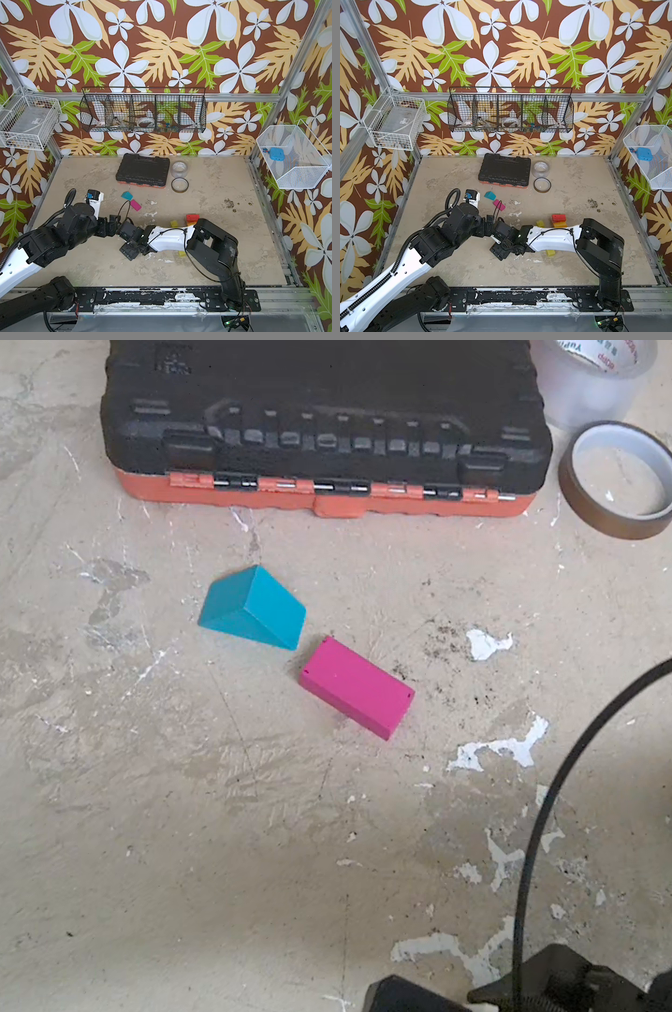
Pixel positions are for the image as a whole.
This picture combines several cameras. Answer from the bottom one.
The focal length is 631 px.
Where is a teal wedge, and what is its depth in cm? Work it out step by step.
Position in the image: (253, 608)
Opposite edges: (209, 591), (305, 616)
Size in pixels = sqrt((305 - 209)^2 + (616 - 591)^2) = 99 px
Physical size ≈ 5.6 cm
Depth = focal length * physical size / size in pixels = 631 * 5.6 / 99 = 35.7 cm
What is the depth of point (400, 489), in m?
0.389
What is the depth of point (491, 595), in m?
0.410
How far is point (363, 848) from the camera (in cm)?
33.2
